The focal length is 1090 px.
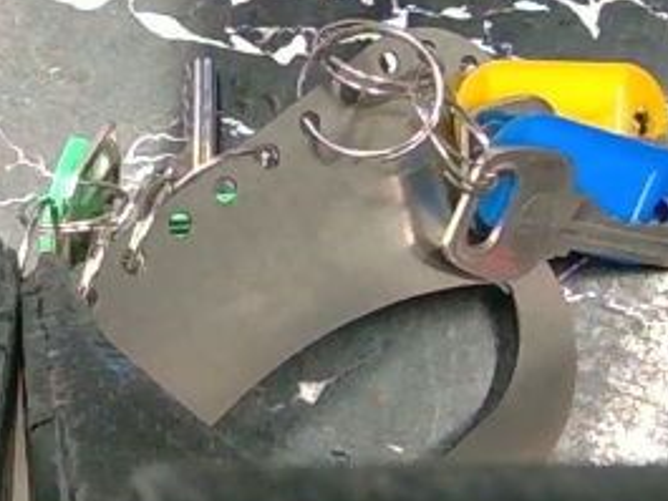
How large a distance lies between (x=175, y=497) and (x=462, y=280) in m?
0.17

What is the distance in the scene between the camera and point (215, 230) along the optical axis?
0.581 ft

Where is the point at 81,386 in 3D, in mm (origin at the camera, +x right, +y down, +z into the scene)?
(-21, 12, 91)

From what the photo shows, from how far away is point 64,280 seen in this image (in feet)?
0.40

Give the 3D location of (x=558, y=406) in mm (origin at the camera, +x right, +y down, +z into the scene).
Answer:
(38, 27, 215)

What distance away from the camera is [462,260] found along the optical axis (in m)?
0.20

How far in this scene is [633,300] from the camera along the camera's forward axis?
0.22 m

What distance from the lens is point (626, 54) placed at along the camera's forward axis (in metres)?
0.23

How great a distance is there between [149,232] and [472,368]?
2.91 inches

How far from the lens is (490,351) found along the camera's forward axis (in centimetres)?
21.9

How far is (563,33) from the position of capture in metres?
0.24

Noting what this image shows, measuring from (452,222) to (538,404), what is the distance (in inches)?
1.62

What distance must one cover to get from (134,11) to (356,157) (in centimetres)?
7.4

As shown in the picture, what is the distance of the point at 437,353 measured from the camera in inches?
8.59

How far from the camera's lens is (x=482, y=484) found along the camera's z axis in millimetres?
36

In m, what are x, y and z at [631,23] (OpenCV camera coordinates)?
(0.057, -0.046, 0.237)
